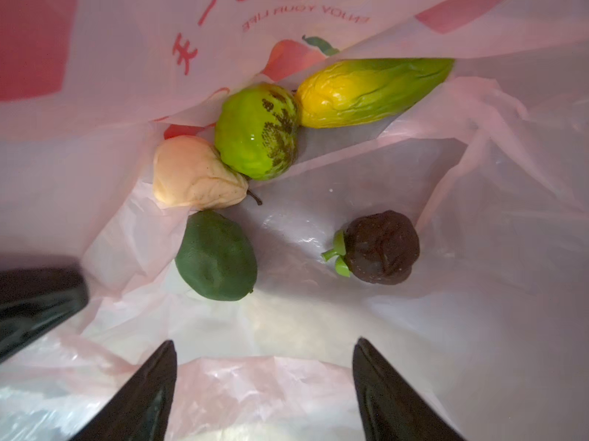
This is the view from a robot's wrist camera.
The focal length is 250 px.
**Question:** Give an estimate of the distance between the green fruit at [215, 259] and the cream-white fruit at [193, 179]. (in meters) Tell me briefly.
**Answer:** Best guess: 0.066 m.

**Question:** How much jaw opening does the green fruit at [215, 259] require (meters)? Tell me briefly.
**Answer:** About 0.067 m across.

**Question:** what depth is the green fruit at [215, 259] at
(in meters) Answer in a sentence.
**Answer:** It's about 0.202 m away.

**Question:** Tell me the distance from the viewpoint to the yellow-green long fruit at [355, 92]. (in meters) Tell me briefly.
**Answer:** 0.197 m from the camera.

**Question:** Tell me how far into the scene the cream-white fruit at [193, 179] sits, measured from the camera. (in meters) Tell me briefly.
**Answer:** Looks like 0.212 m.

